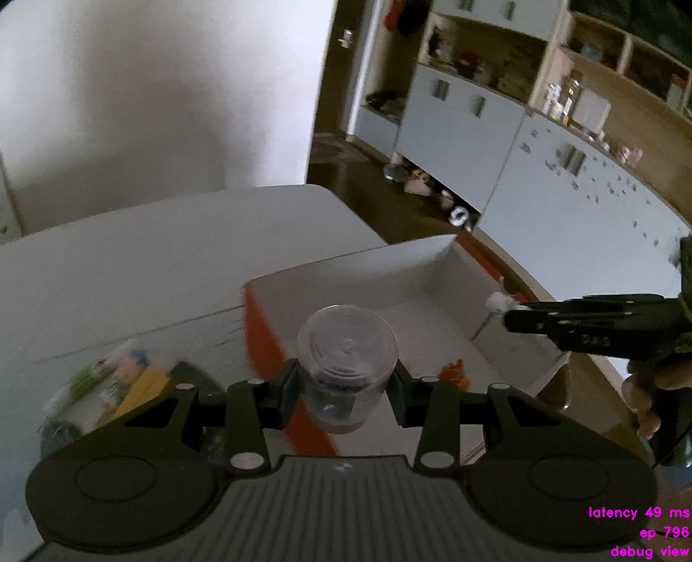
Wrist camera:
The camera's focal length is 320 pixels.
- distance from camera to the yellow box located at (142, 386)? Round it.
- 25 centimeters.
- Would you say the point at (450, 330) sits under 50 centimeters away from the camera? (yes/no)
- Yes.
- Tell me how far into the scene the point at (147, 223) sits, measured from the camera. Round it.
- 46 centimeters.
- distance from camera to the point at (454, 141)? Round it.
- 194 centimeters.
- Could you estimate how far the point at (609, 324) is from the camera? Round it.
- 15 centimeters.
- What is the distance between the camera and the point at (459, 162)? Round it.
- 197 centimeters.
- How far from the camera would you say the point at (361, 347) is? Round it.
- 12 centimeters.
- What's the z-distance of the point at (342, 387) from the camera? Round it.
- 11 centimeters.
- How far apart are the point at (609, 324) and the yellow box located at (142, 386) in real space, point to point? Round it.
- 38 centimeters.
